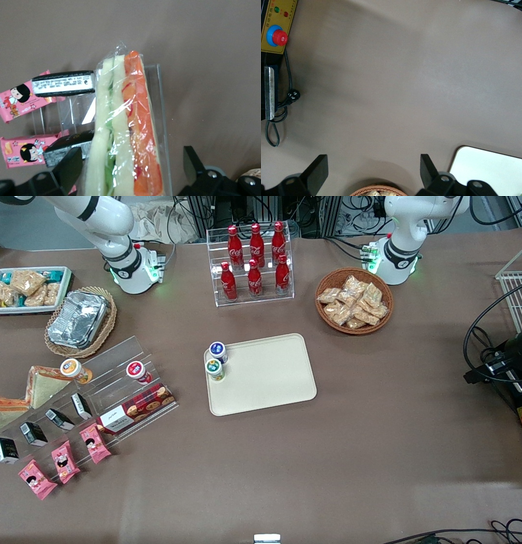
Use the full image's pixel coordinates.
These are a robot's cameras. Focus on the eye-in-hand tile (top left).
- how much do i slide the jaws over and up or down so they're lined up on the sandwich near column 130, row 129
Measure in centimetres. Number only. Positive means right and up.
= -0.2, 2.3
